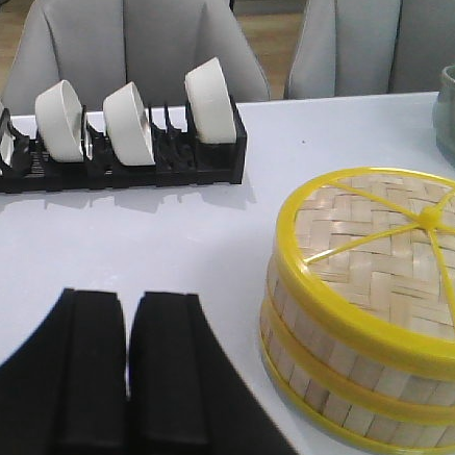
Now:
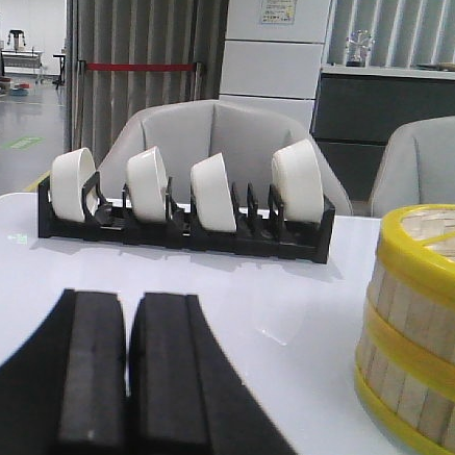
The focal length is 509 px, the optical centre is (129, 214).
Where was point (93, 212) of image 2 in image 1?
[9, 160]
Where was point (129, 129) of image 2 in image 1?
[32, 22]
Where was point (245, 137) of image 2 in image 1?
[159, 16]
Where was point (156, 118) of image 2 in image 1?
[59, 4]
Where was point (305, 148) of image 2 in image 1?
[213, 70]
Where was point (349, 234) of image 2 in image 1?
[265, 132]
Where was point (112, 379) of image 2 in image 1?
on the gripper
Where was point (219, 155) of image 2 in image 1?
[128, 86]
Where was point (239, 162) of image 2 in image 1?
[156, 45]
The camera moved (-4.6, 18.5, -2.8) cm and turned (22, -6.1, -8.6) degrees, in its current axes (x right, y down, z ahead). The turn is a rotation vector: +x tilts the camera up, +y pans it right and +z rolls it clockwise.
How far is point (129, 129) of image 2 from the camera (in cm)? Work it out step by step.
Match in image 1: (32, 22)
Lens distortion: small
Without the rotation = (32, 22) rotated by (-22, 6.1, 8.6) degrees = (106, 219)
Parallax in y = 219 - 129 = 90 px
Pixels from centre = 219 - 214 = 5 px
Depth = (focal length * move down - pixels from centre * move ahead) / parallax = (509 * 18.5 - 5 * (-2.8)) / 90 = (9416.5 - (-14)) / 90 = 9430.5 / 90 = 104.8 cm
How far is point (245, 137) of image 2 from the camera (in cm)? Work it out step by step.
Match in image 1: (159, 16)
Lens distortion: small
Without the rotation = (159, 16) rotated by (-22, 6.1, 8.6) degrees = (224, 229)
Parallax in y = 229 - 137 = 92 px
Pixels from centre = 229 - 214 = 15 px
Depth = (focal length * move down - pixels from centre * move ahead) / parallax = (509 * 18.5 - 15 * (-2.8)) / 92 = (9416.5 - (-42)) / 92 = 9458.5 / 92 = 102.8 cm
